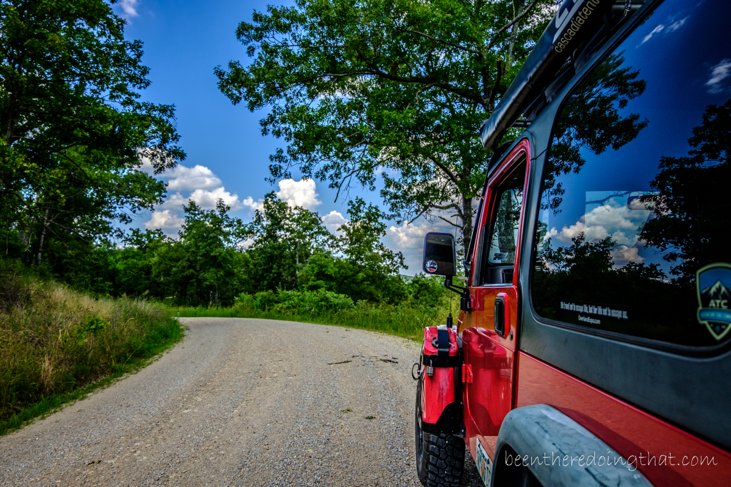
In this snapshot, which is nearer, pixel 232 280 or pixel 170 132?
pixel 170 132

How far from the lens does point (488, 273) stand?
243 centimetres

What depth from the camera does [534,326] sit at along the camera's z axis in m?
1.47

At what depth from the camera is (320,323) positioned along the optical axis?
52.0 feet

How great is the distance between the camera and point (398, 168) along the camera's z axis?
45.8ft

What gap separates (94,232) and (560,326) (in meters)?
33.3

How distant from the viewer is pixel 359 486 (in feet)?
9.99

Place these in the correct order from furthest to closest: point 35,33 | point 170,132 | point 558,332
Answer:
point 170,132
point 35,33
point 558,332

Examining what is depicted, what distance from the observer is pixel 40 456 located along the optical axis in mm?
3756

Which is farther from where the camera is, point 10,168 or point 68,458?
point 10,168

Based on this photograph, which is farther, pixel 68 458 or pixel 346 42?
pixel 346 42

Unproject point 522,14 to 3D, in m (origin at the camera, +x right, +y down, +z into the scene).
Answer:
(4.17, -6.10, 10.06)

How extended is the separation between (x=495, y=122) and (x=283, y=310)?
1908 centimetres

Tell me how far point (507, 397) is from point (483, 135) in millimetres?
1717

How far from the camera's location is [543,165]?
156cm

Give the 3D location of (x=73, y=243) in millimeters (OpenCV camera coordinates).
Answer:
(-21459, -22, 27797)

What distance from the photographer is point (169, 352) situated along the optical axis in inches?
352

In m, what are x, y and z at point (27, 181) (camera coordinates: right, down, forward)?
(-10.63, -1.94, 11.89)

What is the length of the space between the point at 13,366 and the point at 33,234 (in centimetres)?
2333

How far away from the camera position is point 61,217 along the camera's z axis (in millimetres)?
21453

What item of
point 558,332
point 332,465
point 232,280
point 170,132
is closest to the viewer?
point 558,332

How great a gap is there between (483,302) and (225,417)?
3.84 metres

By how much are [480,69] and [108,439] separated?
12267 millimetres
